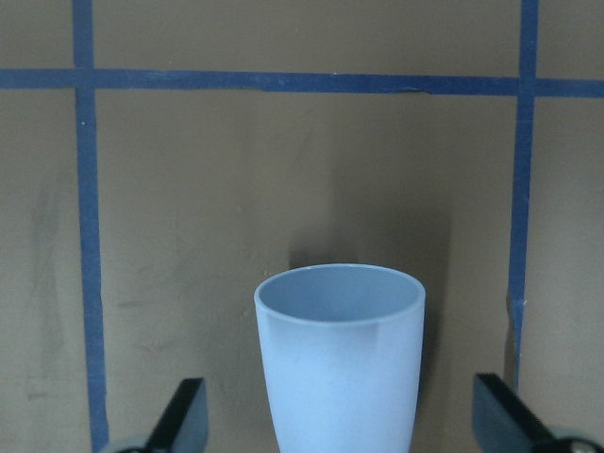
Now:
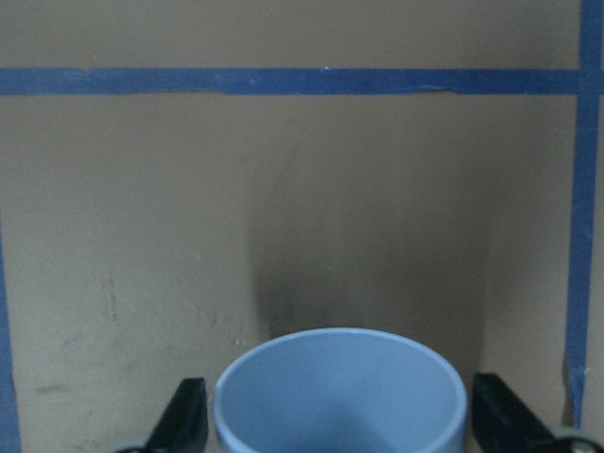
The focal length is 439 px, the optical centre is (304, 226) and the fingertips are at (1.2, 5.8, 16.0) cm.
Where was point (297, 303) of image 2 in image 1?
[310, 247]
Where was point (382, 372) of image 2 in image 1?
[371, 294]
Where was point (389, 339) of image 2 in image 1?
[376, 269]
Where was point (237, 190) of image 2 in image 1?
[268, 161]
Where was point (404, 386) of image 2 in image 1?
[385, 304]
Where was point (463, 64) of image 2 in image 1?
[433, 72]
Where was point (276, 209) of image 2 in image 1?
[296, 175]
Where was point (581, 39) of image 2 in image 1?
[521, 55]
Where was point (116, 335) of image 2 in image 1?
[177, 265]
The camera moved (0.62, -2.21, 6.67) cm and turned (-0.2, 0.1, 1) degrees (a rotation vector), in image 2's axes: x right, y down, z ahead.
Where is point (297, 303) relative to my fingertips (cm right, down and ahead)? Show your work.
Same point in image 1: (310, 247)
Lens distortion: small
With the camera's turn undone = (310, 247) rotated by (0.2, -0.1, -1) degrees = (310, 245)
Parallax in y = 245 - 303 = -58 px
Pixels from centre = 245 - 226 = 19 px
Depth = (focal length · move down - pixels from centre · move ahead) / parallax = (439 · (-2.21) - 19 · 6.67) / (-58) = (-970.19 - 126.73) / (-58) = -1096.92 / (-58) = 18.9 cm
Right of the camera = (x - centre x) · depth / focal length = (297 - 304) · 18.9 / 439 = -0.3 cm
Down from the camera = (y - centre y) · depth / focal length = (303 - 226) · 18.9 / 439 = 3.3 cm
From the fingertips = (right, down, depth) - fingertips = (-0.3, 3.3, 18.9) - (1.2, 5.8, 16.0) = (-1.5, -2.5, 2.9) cm
Between the fingers? no
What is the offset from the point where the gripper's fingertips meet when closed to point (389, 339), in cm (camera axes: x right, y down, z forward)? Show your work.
Same point in image 1: (376, 269)
Lens distortion: small
With the camera's turn undone = (376, 269) rotated by (0.2, -0.1, -1) degrees = (376, 266)
Parallax in y = 266 - 339 = -73 px
Pixels from centre = 266 - 226 = 40 px
Depth = (focal length · move down - pixels from centre · move ahead) / parallax = (439 · (-2.21) - 40 · 6.67) / (-73) = (-970.19 - 266.8) / (-73) = -1236.99 / (-73) = 16.9 cm
Right of the camera = (x - centre x) · depth / focal length = (389 - 304) · 16.9 / 439 = 3.3 cm
Down from the camera = (y - centre y) · depth / focal length = (339 - 226) · 16.9 / 439 = 4.4 cm
From the fingertips = (right, down, depth) - fingertips = (3.3, 4.4, 16.9) - (1.2, 5.8, 16.0) = (2.1, -1.4, 0.9) cm
Between the fingers? maybe
